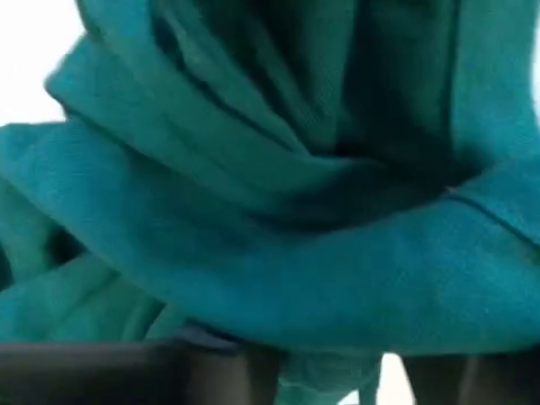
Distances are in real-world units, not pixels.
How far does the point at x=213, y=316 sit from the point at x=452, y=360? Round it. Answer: 2 inches
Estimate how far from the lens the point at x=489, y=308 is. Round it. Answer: 2 inches
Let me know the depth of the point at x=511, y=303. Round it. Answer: 2 inches
